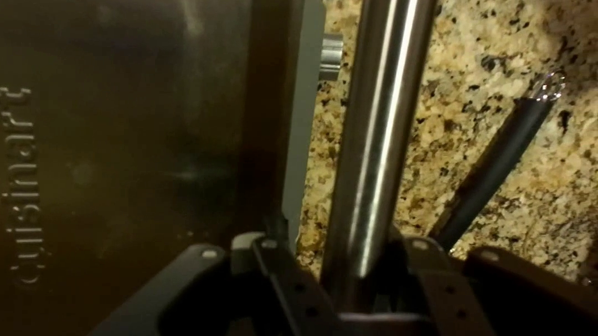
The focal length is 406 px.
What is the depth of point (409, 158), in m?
0.35
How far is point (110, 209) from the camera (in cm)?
16.4
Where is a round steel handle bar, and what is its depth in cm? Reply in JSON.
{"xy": [379, 127], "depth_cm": 11.7}
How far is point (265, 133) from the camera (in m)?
0.18
